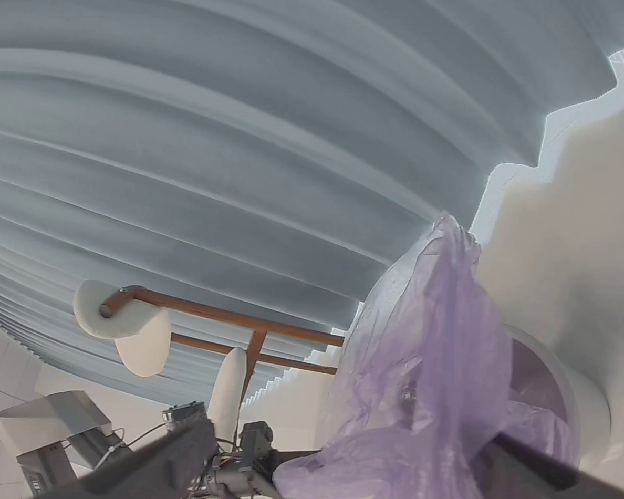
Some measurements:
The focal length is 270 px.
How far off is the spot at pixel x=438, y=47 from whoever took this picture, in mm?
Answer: Depth: 372 millimetres.
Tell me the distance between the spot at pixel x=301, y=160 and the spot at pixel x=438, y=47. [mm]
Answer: ~364 millimetres
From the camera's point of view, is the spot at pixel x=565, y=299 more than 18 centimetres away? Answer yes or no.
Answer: yes
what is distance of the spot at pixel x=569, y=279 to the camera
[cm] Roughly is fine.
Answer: I'd estimate 33 centimetres.
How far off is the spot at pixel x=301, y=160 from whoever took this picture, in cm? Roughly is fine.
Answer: Its depth is about 62 centimetres.
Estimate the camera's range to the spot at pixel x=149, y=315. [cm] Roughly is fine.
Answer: About 51 centimetres.
